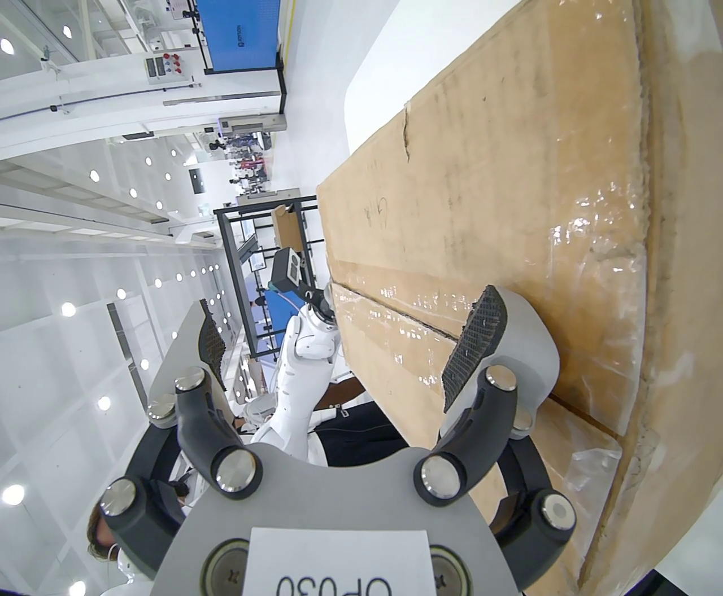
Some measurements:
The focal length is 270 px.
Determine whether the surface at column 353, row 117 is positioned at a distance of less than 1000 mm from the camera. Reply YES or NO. YES
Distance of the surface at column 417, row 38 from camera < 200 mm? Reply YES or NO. NO
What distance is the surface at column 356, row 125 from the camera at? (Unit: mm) About 570 mm.
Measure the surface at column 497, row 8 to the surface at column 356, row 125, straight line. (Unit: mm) Best guess: 392 mm.
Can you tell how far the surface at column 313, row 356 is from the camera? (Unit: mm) The camera is 533 mm from the surface at column 313, row 356.
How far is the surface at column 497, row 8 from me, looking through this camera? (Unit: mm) Close to 210 mm.
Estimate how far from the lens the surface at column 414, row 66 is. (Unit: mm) I'd estimate 339 mm.
